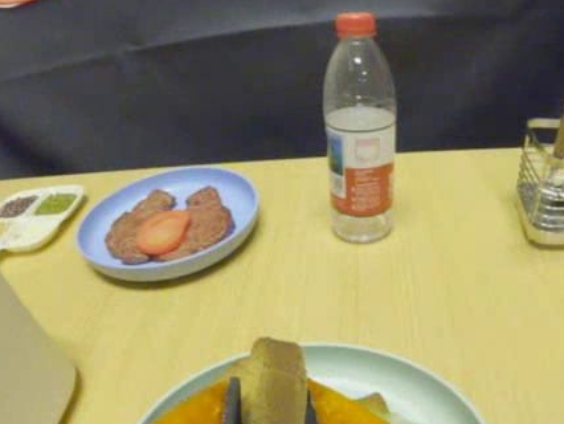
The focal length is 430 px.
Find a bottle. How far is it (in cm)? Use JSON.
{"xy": [360, 105], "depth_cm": 34.7}
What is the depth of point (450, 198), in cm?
47.3
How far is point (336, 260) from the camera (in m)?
0.398
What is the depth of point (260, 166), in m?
0.633
